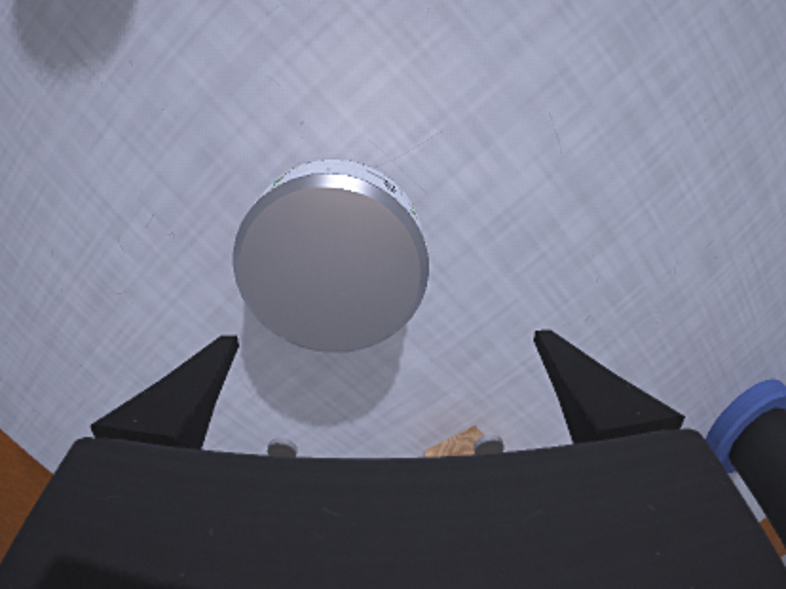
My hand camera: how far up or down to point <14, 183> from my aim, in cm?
up 2.0 centimeters
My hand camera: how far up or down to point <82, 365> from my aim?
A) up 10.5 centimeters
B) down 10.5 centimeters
B)
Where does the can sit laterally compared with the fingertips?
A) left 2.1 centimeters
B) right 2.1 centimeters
A)
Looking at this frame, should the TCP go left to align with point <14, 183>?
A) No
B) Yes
B)
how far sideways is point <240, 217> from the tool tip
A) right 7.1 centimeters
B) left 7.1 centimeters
B)
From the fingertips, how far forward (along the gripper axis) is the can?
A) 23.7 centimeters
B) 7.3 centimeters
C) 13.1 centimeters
B)
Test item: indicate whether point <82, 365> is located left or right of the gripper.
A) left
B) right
A)
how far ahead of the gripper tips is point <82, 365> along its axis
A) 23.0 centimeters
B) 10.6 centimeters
B)
